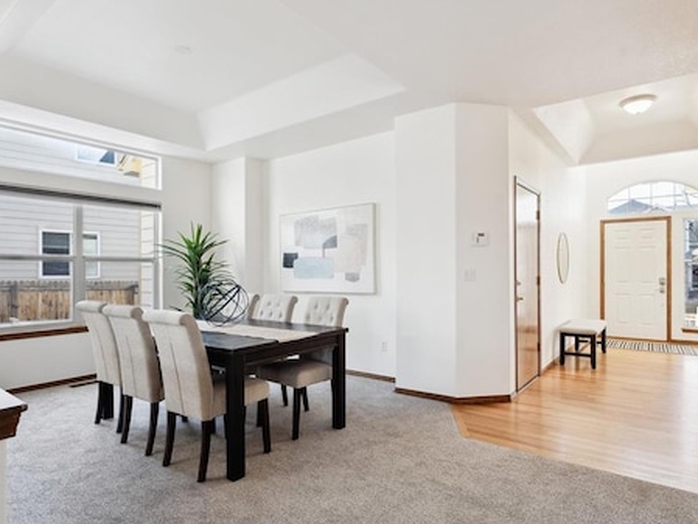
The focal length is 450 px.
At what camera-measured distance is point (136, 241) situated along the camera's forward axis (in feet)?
18.2

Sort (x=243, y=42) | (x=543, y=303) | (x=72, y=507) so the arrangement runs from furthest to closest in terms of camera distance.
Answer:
(x=543, y=303), (x=243, y=42), (x=72, y=507)

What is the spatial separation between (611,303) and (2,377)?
8.17 metres

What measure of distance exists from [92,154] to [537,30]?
4.66m

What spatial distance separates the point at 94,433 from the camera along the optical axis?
131 inches

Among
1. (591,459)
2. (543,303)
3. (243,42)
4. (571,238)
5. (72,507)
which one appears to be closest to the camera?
(72,507)

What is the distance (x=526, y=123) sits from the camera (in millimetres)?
4565

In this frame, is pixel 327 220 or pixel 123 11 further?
pixel 327 220

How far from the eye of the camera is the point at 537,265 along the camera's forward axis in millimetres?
4894

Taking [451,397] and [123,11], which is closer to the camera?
[123,11]

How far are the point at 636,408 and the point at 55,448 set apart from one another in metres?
4.39

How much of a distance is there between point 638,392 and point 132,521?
13.9 feet

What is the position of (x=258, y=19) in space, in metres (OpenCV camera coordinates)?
(-0.64, -1.74, 3.30)

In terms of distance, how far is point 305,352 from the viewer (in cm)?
318

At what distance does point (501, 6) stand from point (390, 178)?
237 centimetres

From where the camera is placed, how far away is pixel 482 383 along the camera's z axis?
398 cm

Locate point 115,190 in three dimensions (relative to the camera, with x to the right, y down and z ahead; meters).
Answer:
(-2.63, -0.81, 5.25)

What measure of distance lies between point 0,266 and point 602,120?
695cm

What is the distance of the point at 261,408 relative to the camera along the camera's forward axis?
2.92m

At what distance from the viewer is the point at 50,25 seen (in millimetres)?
3392

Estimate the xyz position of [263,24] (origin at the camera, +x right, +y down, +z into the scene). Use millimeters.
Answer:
(-623, -1746, 3366)

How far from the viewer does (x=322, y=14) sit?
105 inches

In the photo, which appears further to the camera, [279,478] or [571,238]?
[571,238]
